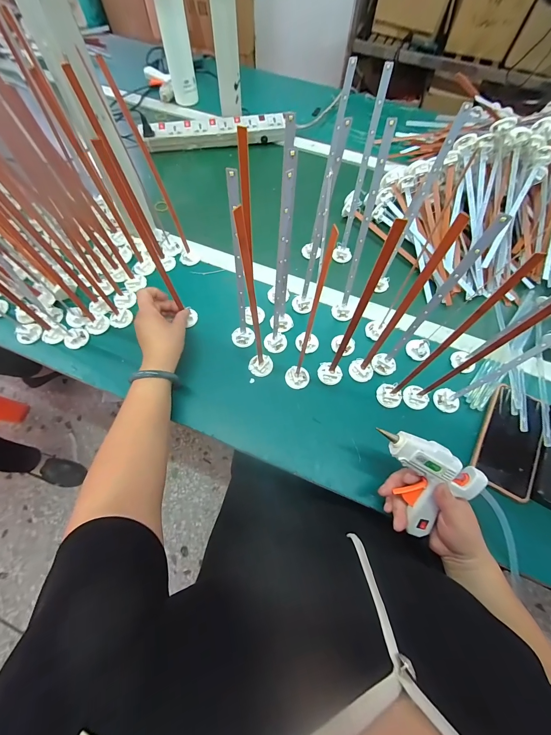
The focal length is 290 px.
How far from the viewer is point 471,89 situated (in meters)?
1.227

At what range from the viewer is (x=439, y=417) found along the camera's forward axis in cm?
45.8

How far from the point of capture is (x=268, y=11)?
4.285 feet

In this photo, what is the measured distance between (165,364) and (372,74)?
1.787 meters

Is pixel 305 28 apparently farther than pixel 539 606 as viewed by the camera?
Yes

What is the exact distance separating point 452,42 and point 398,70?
0.214 meters

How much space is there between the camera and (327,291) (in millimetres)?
552

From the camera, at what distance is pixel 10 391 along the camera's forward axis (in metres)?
1.217

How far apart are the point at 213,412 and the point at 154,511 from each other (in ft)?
0.514

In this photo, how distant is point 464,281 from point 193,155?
27.08 inches

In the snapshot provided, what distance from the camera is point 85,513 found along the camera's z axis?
28.8cm

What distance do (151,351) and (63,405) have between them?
1008 mm

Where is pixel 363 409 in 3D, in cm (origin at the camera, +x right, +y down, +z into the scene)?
(13.8, 6.6, 45.7)

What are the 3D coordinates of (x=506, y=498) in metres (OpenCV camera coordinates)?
(0.313, 0.177, 0.395)

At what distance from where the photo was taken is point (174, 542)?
38.79 inches

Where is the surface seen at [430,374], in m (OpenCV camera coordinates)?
(0.274, 0.012, 0.514)

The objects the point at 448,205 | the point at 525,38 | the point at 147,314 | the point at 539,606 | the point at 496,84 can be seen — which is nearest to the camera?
the point at 147,314

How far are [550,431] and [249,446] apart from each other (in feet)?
1.446

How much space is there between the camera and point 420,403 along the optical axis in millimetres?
456

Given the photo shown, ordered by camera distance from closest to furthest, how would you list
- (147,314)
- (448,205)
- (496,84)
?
(147,314) < (448,205) < (496,84)

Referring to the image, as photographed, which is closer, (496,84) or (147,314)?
(147,314)

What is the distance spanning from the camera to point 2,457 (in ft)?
2.979

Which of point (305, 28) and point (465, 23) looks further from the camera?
point (305, 28)
